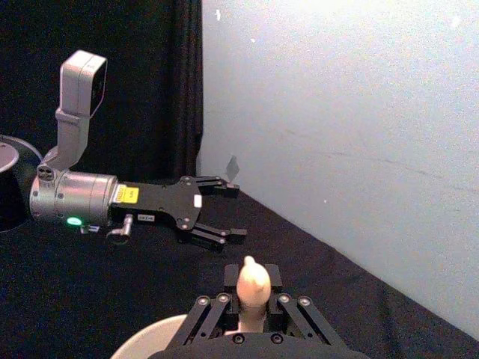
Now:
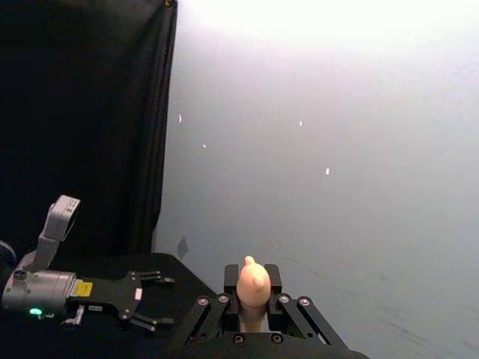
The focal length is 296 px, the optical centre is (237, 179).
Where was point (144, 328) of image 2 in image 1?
[210, 240]
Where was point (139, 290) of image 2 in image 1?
[198, 197]
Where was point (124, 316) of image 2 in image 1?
[184, 226]
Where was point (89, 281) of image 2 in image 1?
[134, 186]
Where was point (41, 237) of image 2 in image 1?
[59, 112]
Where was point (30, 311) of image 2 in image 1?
[67, 221]
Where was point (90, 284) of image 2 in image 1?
[136, 190]
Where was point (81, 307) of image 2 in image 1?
[129, 215]
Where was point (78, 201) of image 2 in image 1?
[102, 60]
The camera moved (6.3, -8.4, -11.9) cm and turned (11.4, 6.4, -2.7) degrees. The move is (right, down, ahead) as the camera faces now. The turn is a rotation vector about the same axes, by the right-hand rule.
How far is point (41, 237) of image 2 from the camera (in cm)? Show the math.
Match in image 1: (59, 112)
Lens distortion: small
Corrected for the turn = (59, 112) rotated by (-11.4, -6.4, 2.7) degrees = (19, 160)
Parallax in y = 160 - 237 = -77 px
Pixels from centre = 160 - 179 = -19 px
Depth = (focal length * move down - pixels from centre * move ahead) / parallax = (296 * (-8.4) - (-19) * (-11.9)) / (-77) = (-2486.4 - 226.1) / (-77) = -2712.5 / (-77) = 35.2 cm
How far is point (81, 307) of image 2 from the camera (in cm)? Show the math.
Match in image 1: (129, 215)
Lens distortion: small
Corrected for the turn = (129, 215) rotated by (-11.4, -6.4, 2.7) degrees = (80, 274)
Parallax in y = 274 - 307 = -33 px
Pixels from centre = 274 - 179 = 95 px
Depth = (focal length * move down - pixels from centre * move ahead) / parallax = (296 * (-8.4) - 95 * (-11.9)) / (-33) = (-2486.4 - (-1130.5)) / (-33) = -1355.9 / (-33) = 41.1 cm
